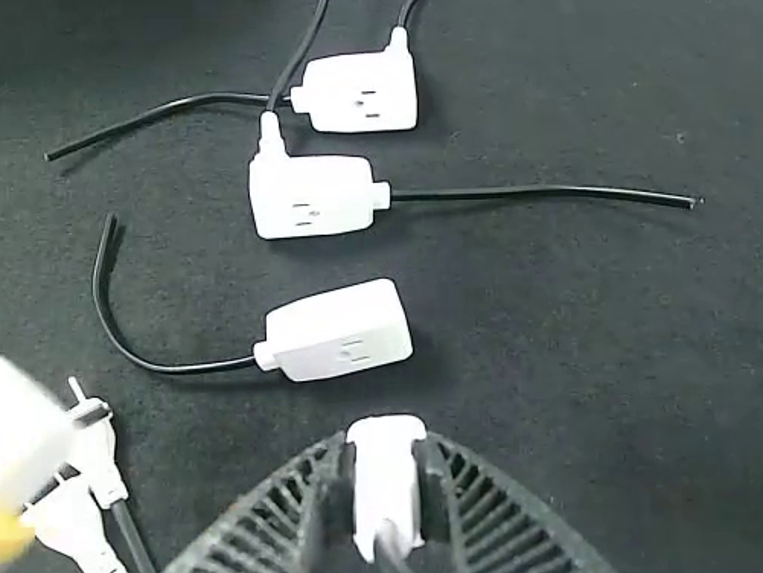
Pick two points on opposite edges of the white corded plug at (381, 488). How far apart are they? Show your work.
Real span ≈ 1.2 cm
Edge pixels: (353, 491), (418, 486)
Apparent span = √((418 - 353)² + (491 - 486)²) = 65 px
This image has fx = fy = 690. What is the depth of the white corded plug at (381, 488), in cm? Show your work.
Depth = focal length · real span / apparent span = 690 · 1.2 / 65 = 12.7 cm
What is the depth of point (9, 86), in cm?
34.0
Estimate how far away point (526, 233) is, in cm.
27.9
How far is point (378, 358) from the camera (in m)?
0.25
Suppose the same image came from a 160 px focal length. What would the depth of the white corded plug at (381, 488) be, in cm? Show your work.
Depth = focal length · real span / apparent span = 160 · 1.2 / 65 = 3.0 cm
